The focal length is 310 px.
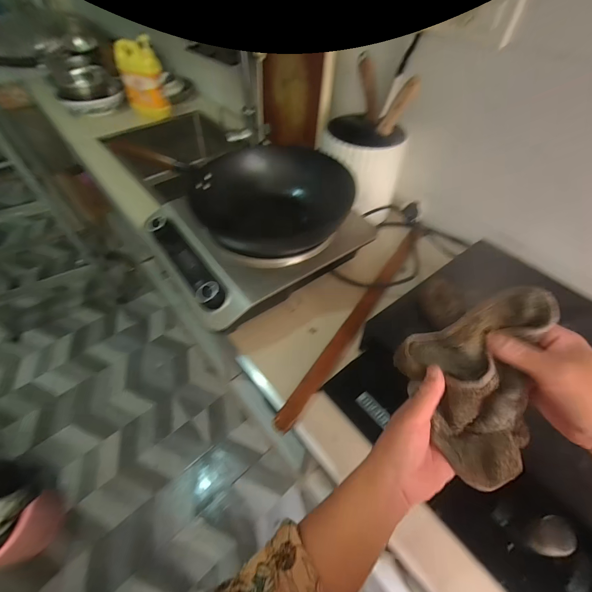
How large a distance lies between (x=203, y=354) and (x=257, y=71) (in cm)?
107.3

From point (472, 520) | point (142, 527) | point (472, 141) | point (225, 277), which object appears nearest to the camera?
point (472, 520)

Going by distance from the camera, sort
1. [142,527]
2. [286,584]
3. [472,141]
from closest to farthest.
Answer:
[286,584] → [472,141] → [142,527]

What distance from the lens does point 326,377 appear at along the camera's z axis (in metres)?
0.519

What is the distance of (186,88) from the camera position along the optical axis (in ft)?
4.294

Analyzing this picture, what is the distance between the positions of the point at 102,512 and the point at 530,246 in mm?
1423

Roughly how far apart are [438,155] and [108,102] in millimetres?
1197

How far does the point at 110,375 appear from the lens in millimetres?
1311

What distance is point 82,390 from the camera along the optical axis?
127.0cm

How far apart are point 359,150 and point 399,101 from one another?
116mm

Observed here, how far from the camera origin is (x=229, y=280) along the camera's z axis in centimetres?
53.6

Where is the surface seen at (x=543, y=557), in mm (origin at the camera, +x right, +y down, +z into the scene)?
(295, 312, 368)

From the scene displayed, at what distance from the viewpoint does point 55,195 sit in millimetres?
1415

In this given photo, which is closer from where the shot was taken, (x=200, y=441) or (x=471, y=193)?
(x=471, y=193)

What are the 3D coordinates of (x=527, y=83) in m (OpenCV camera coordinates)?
(0.380, -0.349, 0.506)

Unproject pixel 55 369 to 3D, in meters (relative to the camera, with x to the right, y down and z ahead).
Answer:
(-1.024, 0.313, 1.315)

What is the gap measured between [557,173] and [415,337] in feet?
1.556

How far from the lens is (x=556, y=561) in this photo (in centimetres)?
37.2

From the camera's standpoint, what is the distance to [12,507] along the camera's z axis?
88.8 centimetres

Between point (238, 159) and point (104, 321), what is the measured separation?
1232 mm

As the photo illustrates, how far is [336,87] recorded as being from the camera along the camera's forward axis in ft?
2.480

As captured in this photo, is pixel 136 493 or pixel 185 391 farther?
pixel 185 391

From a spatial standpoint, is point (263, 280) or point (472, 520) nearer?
point (472, 520)
